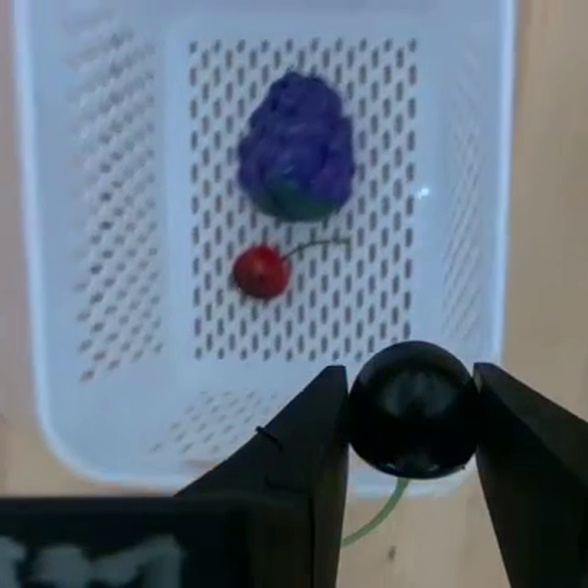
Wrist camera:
Coming at the small red fruit @ (262, 273) from the same side as the round blackish fruit @ (410, 394): is that the right or left in the camera image?
Right.
Which direction, right or left as seen in the image, should the round blackish fruit @ (410, 394) be nudged to get it closer to the small red fruit @ (262, 273)?
Left.
If each object's y is its pixel distance from the top edge of the image, which is farther from zero, the round blackish fruit @ (410, 394) or the small red fruit @ (262, 273)?
The round blackish fruit.
A gripper starting at the camera moves straight at a fixed speed. Which of the small red fruit @ (262, 273) or the round blackish fruit @ (410, 394) takes less time to reach?
The round blackish fruit.
